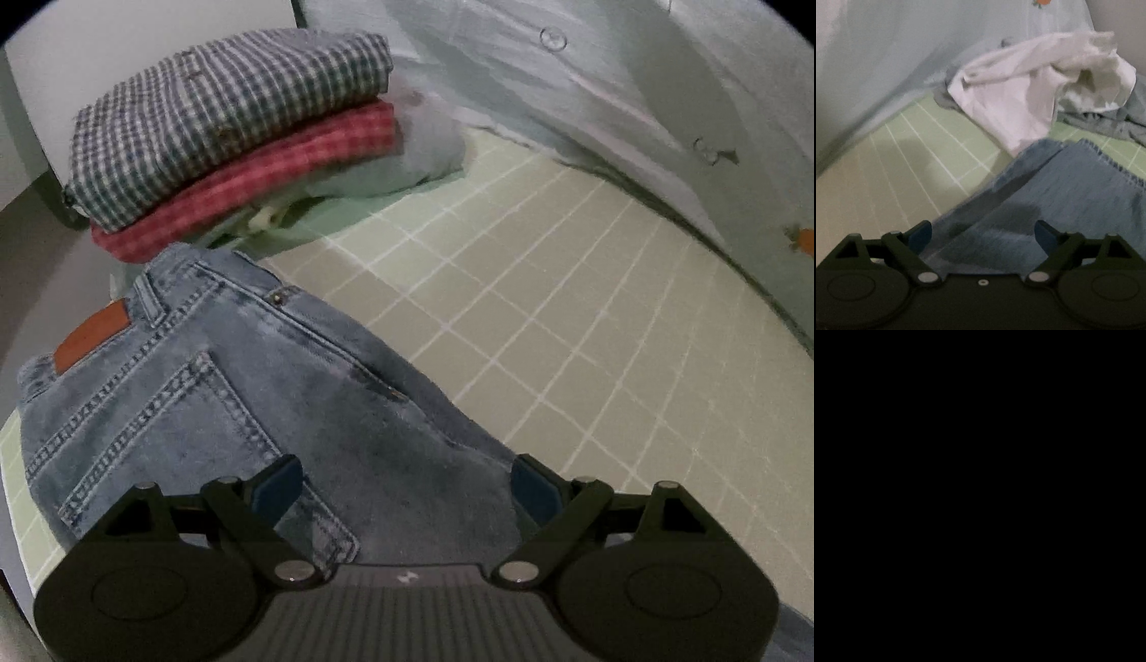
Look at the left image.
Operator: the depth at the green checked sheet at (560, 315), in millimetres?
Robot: Close to 251 millimetres.
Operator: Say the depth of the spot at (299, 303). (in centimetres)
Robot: 20.4 centimetres.
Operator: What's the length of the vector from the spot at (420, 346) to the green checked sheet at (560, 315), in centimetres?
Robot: Looks like 10.2 centimetres.
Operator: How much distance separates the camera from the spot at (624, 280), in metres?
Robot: It's about 0.269 metres away.
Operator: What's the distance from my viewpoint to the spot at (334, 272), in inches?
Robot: It's about 10.5 inches away.
